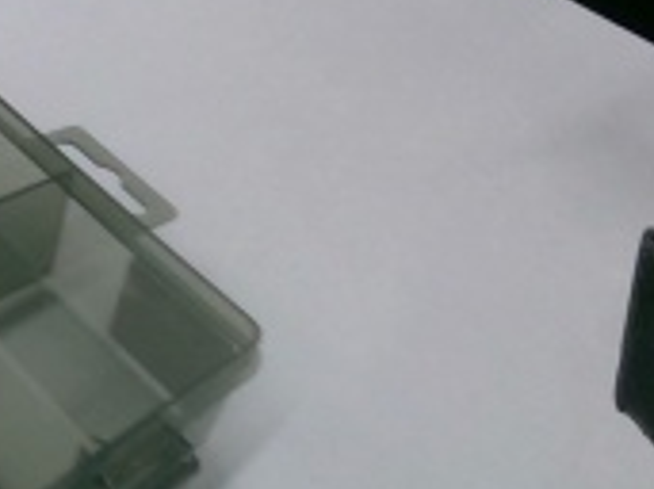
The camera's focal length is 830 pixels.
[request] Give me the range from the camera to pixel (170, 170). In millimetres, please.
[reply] Approx. 272 millimetres.
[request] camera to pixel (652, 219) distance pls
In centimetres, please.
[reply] Approx. 36.3 centimetres.
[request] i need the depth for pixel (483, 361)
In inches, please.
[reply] Approx. 10.4 inches.
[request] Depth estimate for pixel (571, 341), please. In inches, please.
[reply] Approx. 11.2 inches.
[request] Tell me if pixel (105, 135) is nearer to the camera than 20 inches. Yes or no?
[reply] Yes.
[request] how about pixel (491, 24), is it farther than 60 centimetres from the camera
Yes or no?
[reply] No.
